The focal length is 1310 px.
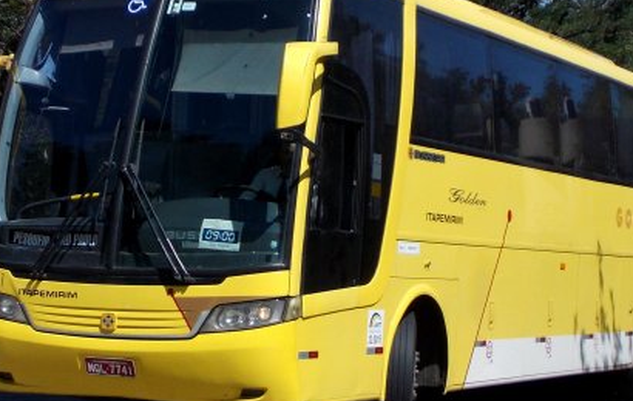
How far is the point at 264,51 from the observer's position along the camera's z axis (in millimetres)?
9230

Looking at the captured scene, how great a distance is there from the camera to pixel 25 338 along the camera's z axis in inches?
369

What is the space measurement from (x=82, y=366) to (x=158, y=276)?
897 mm

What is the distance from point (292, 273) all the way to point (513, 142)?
3.93 metres

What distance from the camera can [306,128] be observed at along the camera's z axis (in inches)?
355

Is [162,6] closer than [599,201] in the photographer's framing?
Yes

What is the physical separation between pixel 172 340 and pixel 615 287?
6.99 metres

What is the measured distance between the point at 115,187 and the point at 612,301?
23.2 ft

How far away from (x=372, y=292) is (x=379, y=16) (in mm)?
2117

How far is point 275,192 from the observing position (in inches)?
353

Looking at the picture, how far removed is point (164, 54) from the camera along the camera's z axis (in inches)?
369

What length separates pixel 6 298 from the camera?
31.3ft

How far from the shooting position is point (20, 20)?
2171 cm

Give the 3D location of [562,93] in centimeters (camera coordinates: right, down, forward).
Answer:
(252, -110, 1332)

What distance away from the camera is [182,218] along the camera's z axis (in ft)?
29.6

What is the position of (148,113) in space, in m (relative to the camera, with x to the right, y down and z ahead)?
(-1.18, -0.62, 9.24)

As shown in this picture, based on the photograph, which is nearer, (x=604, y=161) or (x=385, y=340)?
(x=385, y=340)

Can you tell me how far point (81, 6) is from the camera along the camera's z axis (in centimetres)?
994

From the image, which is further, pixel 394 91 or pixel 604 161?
pixel 604 161

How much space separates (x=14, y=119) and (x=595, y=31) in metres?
19.1

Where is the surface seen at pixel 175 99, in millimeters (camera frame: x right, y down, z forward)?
(-998, -715, 9260)
